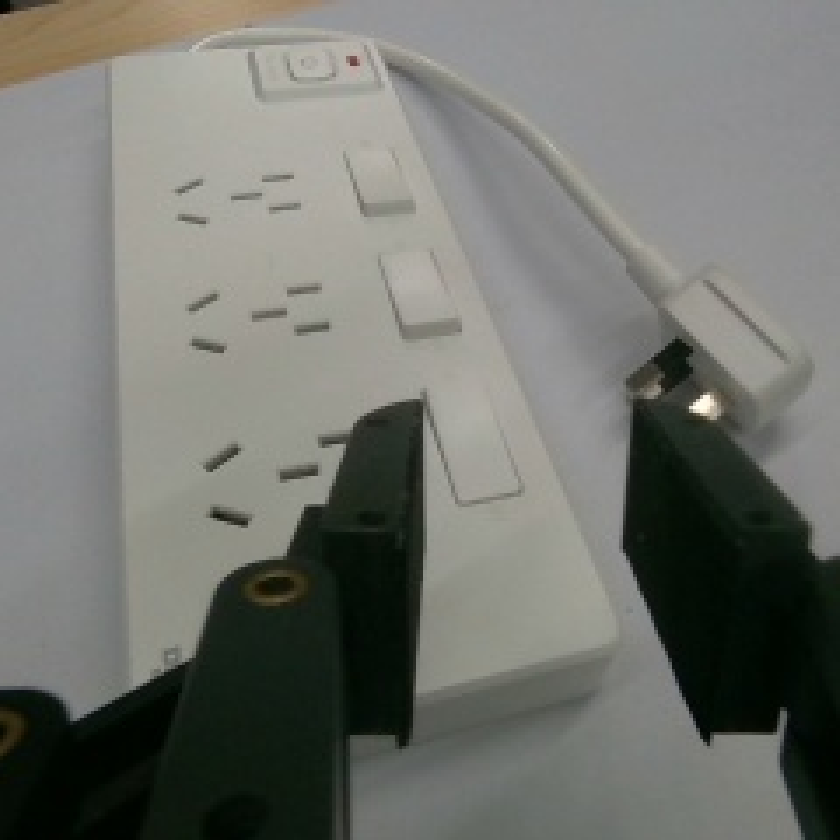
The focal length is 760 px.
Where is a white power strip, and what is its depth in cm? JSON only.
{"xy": [306, 313], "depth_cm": 17.5}
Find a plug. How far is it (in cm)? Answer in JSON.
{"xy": [733, 351], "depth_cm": 16.9}
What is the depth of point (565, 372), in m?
0.203
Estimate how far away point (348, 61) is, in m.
0.239
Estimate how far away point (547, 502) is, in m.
0.150
